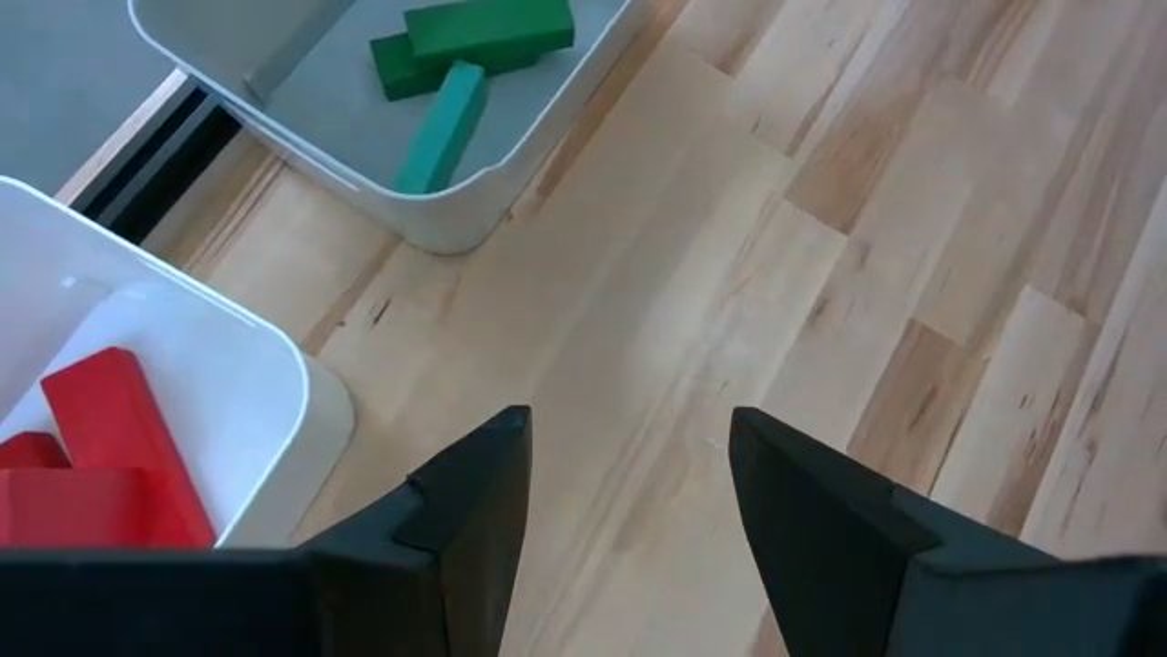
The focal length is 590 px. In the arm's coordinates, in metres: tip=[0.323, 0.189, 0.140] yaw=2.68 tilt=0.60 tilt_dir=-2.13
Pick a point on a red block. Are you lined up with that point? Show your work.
Red block: at (115, 435)
Where the gripper would land if lowered vertically: (589, 465)
Offset right in the image ≈ -0.187 m
Offset up in the image ≈ 0.011 m
Image right, in the arm's axes = (cos(yaw), sin(yaw)) = (cos(2.68), sin(2.68)) = (-0.895, 0.445)
Image up, in the arm's axes = (-sin(yaw), cos(yaw)) = (-0.445, -0.895)
Move = offset right × image right + offset up × image up = -0.187 × (-0.895, 0.445) + 0.011 × (-0.445, -0.895) = (0.162, -0.093) m
Target = tip + move = (0.323, 0.189) + (0.162, -0.093) = (0.485, 0.096) m
Distance to move = √(0.162² + (-0.093)²) = 0.187 m
Lined up (within 0.02 m)? 0.187 ≥ 0.02, so no
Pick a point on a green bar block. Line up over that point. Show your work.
Green bar block: at (411, 79)
Where the gripper would land if lowered vertically: (589, 465)
Offset right in the image ≈ -0.084 m
Offset up in the image ≈ 0.175 m
Image right, in the arm's axes = (cos(yaw), sin(yaw)) = (cos(2.68), sin(2.68)) = (-0.895, 0.445)
Image up, in the arm's axes = (-sin(yaw), cos(yaw)) = (-0.445, -0.895)
Move = offset right × image right + offset up × image up = -0.084 × (-0.895, 0.445) + 0.175 × (-0.445, -0.895) = (-0.003, -0.194) m
Target = tip + move = (0.323, 0.189) + (-0.003, -0.194) = (0.320, -0.005) m
Distance to move = √((-0.003)² + (-0.194)²) = 0.194 m
Already lined up (within 0.02 m)? 0.194 ≥ 0.02, so no
